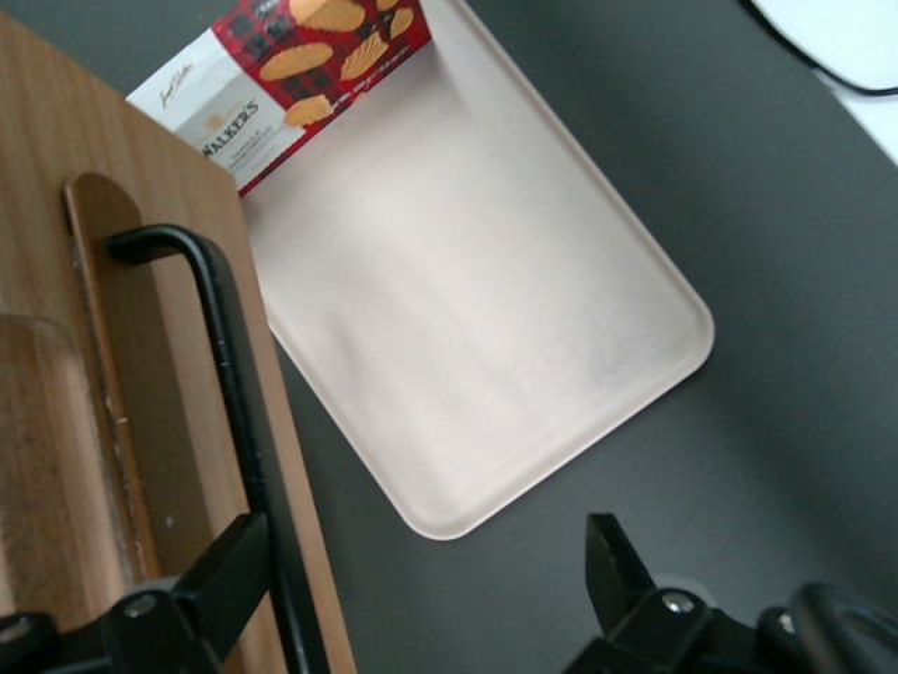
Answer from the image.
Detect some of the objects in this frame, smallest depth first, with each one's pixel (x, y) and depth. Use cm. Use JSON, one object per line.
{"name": "wooden cabinet", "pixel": [119, 466], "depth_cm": 14.5}
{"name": "red shortbread box", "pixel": [267, 76], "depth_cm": 34.9}
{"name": "white rectangular tray", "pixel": [474, 306], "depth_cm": 40.9}

